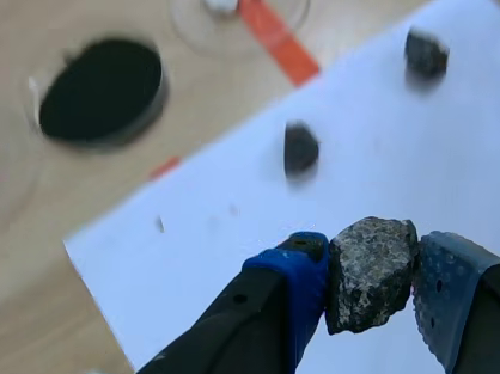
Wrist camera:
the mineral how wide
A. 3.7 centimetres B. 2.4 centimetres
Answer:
B.
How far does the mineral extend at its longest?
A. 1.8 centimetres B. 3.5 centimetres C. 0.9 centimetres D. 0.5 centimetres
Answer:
B.
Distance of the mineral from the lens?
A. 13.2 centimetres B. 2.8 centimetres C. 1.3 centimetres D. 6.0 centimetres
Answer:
A.
